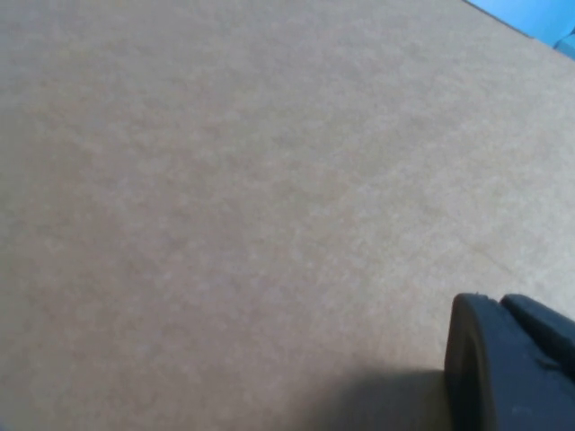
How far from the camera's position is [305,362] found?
11.6cm

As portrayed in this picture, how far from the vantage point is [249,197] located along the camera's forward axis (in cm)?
14.6

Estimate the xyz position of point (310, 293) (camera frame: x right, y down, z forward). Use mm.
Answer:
(7, 17, 129)

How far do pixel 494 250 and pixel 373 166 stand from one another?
43 mm

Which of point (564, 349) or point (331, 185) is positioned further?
point (331, 185)

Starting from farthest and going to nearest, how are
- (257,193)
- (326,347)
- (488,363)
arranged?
(257,193) → (326,347) → (488,363)

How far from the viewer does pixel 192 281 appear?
12.4 cm

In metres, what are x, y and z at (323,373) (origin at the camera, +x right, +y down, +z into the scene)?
(0.009, 0.032, 0.116)

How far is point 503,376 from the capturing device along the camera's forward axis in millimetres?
83

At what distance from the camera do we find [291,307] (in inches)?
4.93

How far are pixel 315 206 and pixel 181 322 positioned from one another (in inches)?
2.06

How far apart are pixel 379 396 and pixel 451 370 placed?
16 mm

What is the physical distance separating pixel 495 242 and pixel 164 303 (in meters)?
0.10

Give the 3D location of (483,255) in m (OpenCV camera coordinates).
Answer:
(0.056, 0.009, 0.152)

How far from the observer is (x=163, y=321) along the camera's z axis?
11.5cm

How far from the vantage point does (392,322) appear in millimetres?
129

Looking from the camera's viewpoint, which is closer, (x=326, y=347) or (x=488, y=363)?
(x=488, y=363)

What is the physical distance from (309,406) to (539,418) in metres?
0.05

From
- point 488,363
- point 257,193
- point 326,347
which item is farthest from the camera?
point 257,193

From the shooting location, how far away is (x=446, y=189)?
6.63 inches

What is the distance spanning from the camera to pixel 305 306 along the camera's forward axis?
0.13 meters

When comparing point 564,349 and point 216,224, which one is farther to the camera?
point 216,224

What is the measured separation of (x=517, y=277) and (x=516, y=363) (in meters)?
0.07
